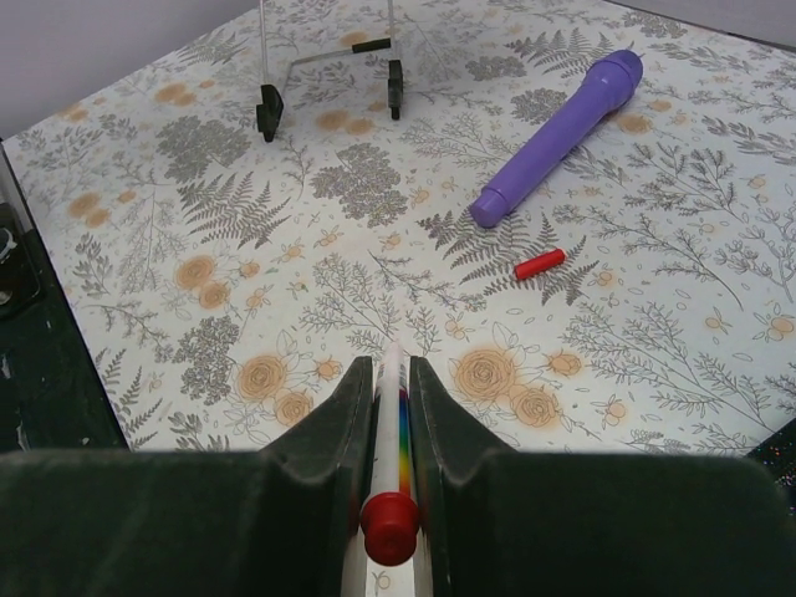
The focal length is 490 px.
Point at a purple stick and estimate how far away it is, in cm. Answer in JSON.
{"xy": [610, 83], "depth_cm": 44.6}
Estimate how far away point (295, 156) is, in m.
0.53
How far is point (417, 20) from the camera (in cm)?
65.9
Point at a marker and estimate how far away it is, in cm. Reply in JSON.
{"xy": [540, 264], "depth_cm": 38.0}
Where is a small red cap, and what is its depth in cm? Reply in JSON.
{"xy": [391, 516], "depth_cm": 8.0}
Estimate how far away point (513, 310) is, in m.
0.37
